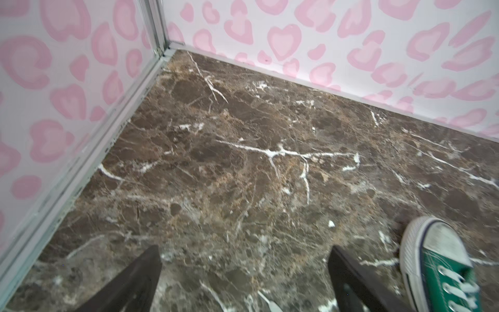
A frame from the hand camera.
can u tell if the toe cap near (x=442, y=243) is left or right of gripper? right
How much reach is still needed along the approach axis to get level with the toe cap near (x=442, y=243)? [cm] 10
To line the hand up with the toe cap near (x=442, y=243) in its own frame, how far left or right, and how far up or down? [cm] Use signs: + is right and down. (28, 12)
